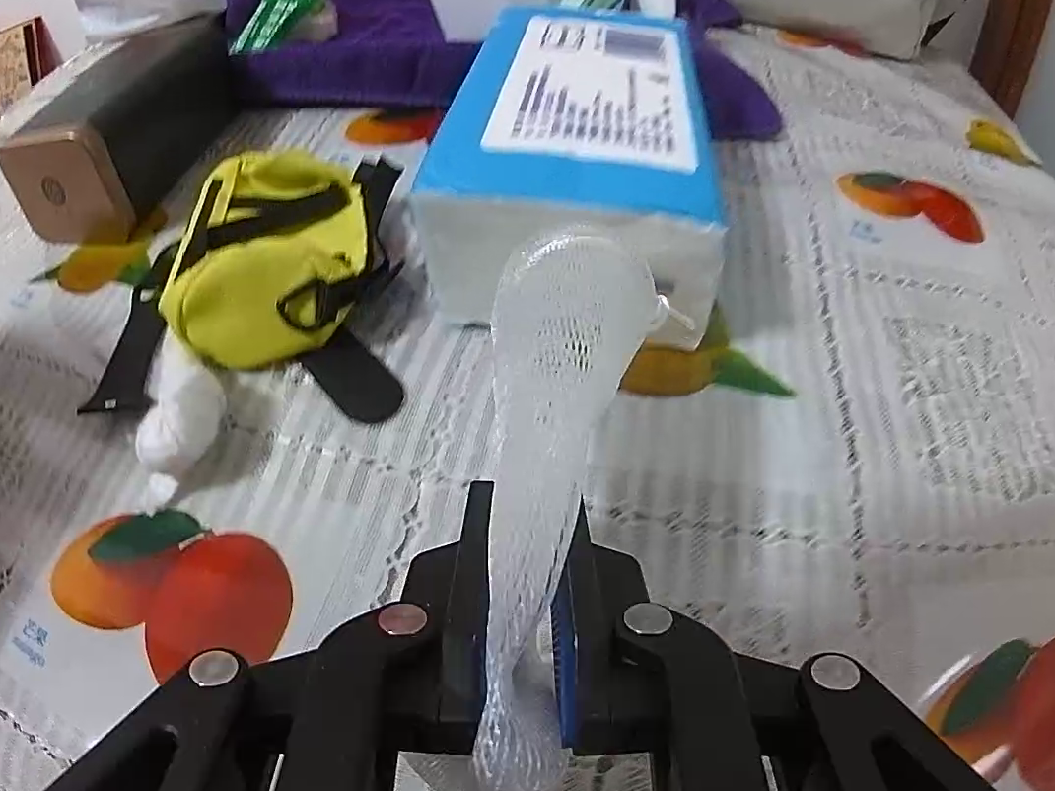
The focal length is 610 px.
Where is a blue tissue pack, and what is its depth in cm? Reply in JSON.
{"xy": [574, 121], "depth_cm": 18.0}
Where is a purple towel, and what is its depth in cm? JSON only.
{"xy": [388, 54], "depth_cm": 28.0}
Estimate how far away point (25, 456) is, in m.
0.16
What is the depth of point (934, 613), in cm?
12.9
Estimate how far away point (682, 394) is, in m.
0.18
